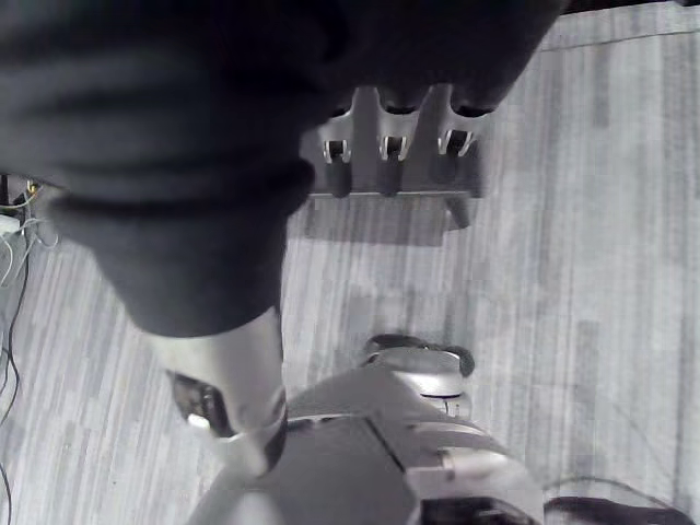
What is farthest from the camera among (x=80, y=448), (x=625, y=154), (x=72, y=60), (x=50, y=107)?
(x=80, y=448)

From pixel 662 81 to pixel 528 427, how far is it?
676mm

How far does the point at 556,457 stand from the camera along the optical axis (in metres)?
0.536

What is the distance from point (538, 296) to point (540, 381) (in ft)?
0.472

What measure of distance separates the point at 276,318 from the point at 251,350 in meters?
0.011

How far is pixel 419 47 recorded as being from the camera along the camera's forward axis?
0.228ft

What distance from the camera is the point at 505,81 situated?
90mm

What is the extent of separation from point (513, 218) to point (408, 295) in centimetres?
24.5

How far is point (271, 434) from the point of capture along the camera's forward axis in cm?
10.9

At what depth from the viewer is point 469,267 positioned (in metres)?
0.625

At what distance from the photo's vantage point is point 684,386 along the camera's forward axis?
0.494 meters

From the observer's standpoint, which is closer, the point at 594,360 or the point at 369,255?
the point at 594,360

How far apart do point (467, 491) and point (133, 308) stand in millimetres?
238

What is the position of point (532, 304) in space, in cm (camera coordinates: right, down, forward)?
(33.8, 5.3, 58.2)

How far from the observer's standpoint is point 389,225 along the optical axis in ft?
2.267

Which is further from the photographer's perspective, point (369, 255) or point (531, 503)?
point (369, 255)

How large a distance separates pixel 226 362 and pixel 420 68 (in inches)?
3.40

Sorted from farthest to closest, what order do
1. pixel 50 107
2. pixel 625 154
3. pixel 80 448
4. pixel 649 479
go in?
pixel 80 448 > pixel 625 154 > pixel 649 479 > pixel 50 107

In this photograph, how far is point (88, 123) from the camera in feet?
0.197

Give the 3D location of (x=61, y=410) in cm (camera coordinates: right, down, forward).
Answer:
(-79.8, 39.1, 93.6)

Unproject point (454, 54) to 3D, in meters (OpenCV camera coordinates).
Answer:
(0.025, -0.049, 0.073)

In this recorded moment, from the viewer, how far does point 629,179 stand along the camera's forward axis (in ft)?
1.915

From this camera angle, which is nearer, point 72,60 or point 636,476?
point 72,60
